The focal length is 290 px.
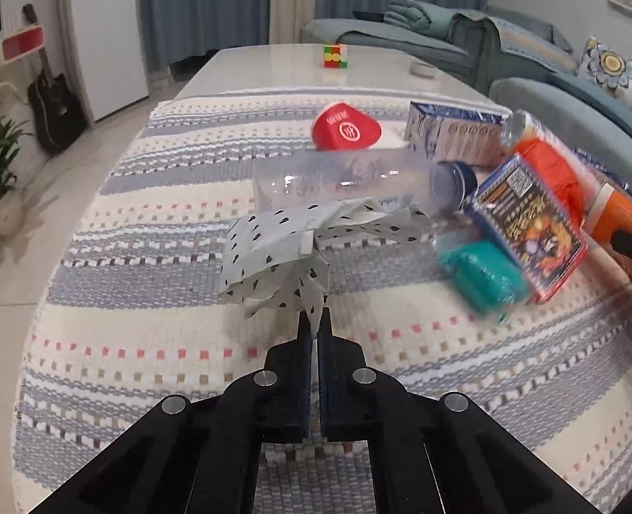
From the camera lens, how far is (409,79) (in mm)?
557

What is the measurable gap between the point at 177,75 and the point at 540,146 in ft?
8.209

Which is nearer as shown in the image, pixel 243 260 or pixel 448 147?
pixel 243 260

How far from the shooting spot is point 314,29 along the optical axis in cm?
125.1

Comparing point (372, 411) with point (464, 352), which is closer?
point (372, 411)

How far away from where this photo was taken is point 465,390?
0.430ft

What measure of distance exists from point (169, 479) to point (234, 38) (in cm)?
247.4

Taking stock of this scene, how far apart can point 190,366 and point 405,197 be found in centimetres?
15.8

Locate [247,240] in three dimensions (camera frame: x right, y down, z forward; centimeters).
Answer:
(-2.7, -0.6, 11.1)

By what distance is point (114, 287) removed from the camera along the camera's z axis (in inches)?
6.45

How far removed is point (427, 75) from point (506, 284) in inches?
26.34

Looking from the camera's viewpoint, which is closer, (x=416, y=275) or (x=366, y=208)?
(x=366, y=208)

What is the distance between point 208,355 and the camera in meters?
0.142

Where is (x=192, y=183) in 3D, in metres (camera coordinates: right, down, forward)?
(-0.110, -0.065, 0.240)

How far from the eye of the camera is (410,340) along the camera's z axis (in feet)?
0.501

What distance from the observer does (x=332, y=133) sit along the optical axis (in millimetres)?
240

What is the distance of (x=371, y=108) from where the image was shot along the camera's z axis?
388 mm

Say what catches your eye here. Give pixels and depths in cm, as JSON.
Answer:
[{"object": "heart-print wrapper", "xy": [301, 245], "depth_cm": 9.5}]
